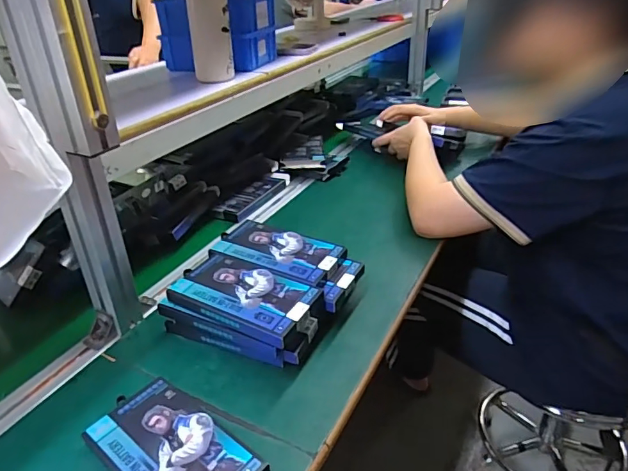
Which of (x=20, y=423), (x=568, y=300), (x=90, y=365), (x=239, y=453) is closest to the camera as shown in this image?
(x=239, y=453)

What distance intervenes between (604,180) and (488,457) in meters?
0.784

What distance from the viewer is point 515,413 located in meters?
1.251

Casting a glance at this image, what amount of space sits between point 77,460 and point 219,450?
13.9 centimetres

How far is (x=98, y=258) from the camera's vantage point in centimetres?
54.6

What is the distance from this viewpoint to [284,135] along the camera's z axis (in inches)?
43.09

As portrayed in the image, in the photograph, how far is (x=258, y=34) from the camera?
0.832 meters

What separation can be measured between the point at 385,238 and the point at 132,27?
1472mm

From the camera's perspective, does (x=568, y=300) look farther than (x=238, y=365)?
Yes

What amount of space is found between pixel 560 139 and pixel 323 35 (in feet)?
2.811

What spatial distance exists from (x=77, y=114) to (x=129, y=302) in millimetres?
262

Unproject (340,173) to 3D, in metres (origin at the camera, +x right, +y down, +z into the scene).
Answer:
(0.056, -0.133, 1.010)

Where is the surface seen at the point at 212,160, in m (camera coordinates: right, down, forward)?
(-0.202, -0.150, 0.934)

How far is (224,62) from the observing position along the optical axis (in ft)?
2.517

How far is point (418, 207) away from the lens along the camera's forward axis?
78.3cm

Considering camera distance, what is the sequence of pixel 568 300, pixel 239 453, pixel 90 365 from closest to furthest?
pixel 239 453 → pixel 90 365 → pixel 568 300

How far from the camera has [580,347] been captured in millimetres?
809

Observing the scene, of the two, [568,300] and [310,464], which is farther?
[568,300]

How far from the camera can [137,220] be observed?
717 millimetres

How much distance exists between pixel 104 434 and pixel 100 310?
174 mm

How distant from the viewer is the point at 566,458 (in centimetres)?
128.4

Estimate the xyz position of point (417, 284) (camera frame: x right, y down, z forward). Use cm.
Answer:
(14.8, 7.0, 68.6)

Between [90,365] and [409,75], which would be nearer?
[90,365]
